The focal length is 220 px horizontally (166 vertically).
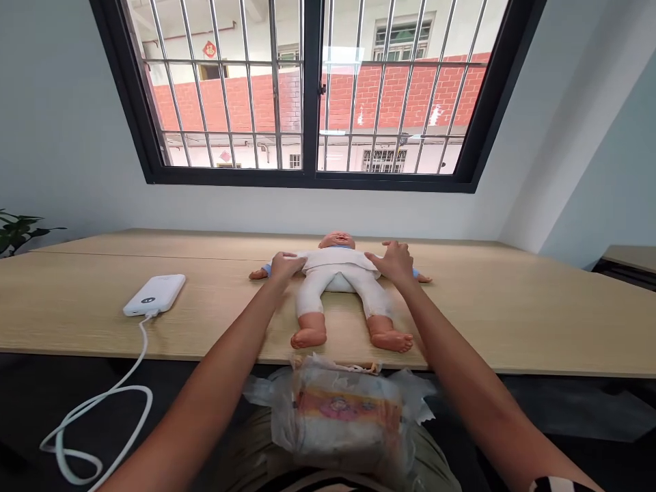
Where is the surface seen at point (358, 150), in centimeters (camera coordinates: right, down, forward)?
(60.4, -254.8, 433.3)

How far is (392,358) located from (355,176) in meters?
0.910

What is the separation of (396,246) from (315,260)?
0.210 meters

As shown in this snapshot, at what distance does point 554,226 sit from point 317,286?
99.7cm

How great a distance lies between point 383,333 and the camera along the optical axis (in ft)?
1.097

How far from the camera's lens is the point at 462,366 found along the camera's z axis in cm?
26.9

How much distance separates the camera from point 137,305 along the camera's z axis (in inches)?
15.49

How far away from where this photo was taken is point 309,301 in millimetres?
390

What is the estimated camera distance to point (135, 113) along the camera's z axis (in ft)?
2.582

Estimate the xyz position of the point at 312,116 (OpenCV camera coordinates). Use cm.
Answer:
(-6.0, -65.6, 82.2)

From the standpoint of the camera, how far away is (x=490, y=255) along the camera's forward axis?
2.917ft

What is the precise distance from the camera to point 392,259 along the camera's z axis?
0.416 meters

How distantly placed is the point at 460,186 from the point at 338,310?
0.927 m

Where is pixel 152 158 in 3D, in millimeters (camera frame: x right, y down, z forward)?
(-732, -480, 878)

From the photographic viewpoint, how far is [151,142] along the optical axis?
0.852m

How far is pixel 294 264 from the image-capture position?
0.436 m

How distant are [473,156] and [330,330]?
1046 millimetres
